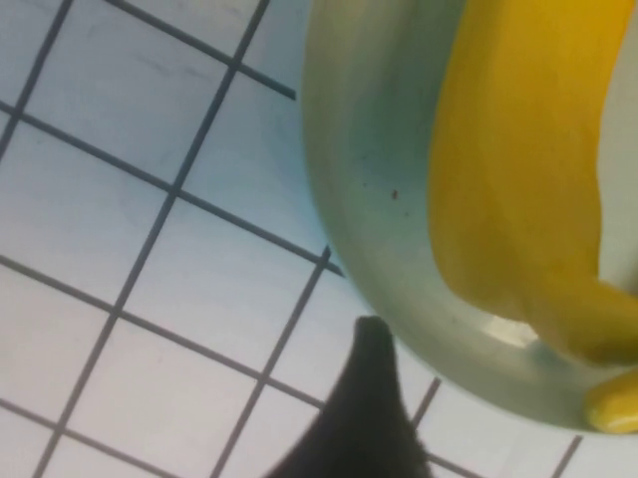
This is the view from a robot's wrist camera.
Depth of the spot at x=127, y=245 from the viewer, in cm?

18.3 centimeters.

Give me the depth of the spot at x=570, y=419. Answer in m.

Its depth is about 0.175 meters.

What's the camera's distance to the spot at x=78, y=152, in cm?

It's about 17.9 centimeters away.

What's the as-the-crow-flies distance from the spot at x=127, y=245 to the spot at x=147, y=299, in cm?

It comes to 1.7 centimeters.

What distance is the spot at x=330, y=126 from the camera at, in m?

Roughly 0.174 meters from the viewpoint.

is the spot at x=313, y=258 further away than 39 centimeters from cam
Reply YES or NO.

NO

